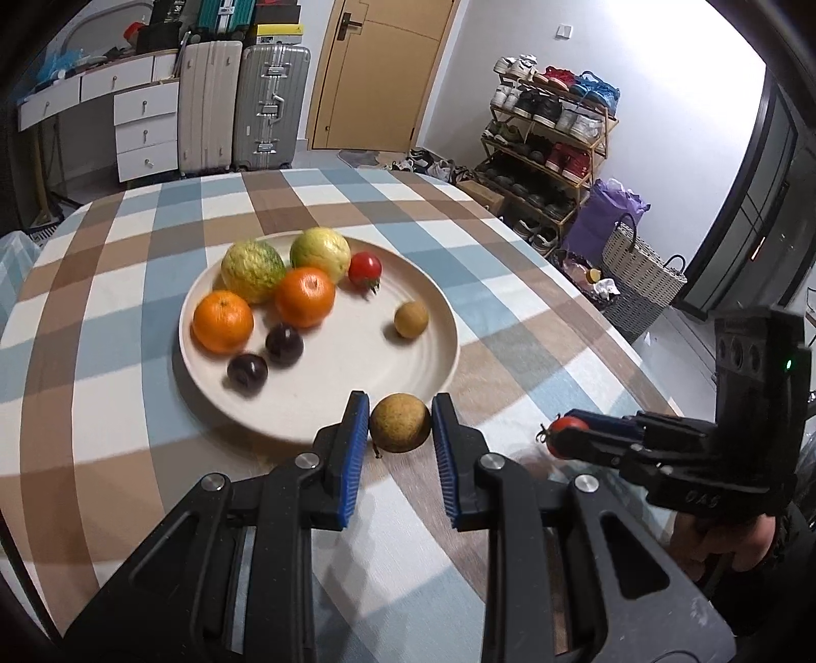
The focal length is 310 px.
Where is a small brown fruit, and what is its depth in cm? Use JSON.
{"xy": [401, 417], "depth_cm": 12.8}
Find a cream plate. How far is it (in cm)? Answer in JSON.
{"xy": [355, 351], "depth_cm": 24.7}
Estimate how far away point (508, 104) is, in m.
1.52
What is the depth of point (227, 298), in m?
0.20
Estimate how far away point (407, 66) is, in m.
2.12
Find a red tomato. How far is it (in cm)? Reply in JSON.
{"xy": [366, 268], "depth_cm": 28.5}
